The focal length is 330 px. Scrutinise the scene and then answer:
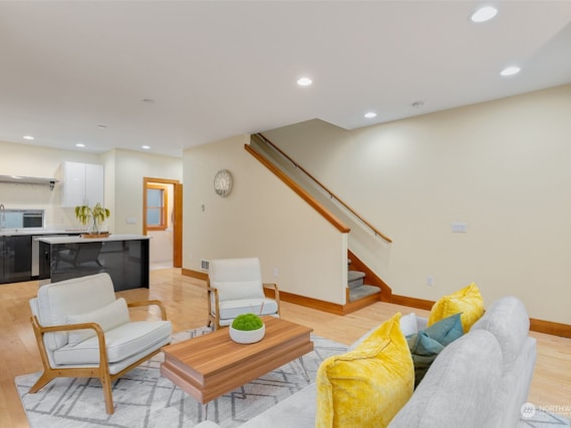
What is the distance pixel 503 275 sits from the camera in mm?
3917

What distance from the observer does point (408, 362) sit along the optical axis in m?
1.21

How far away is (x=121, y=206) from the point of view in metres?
6.90

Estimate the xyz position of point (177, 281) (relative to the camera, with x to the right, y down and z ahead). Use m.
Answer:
(-2.10, 1.30, 6.26)

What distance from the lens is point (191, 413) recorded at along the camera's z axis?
2.11 metres

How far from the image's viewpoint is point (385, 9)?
2211 mm

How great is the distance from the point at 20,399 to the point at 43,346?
44cm

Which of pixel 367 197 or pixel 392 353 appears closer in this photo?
pixel 392 353

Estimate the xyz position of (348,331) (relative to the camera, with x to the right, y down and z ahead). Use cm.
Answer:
(70, 131, 369)

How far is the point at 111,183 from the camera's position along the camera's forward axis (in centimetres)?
687

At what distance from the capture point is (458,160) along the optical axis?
425cm

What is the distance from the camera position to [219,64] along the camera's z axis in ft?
9.75

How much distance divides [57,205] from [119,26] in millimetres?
5937

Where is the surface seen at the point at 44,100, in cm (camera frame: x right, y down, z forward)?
(-293, -138, 389)

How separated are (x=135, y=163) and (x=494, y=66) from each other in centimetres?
659

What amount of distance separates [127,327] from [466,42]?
11.4ft

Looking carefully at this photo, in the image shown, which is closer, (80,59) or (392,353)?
(392,353)

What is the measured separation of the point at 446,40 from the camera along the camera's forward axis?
2610 millimetres

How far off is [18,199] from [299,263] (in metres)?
5.85

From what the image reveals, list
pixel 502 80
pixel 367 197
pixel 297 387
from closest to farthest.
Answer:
pixel 297 387
pixel 502 80
pixel 367 197

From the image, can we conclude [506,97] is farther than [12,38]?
Yes

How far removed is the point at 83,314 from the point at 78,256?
3.15 metres

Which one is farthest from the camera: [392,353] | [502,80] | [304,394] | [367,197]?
[367,197]
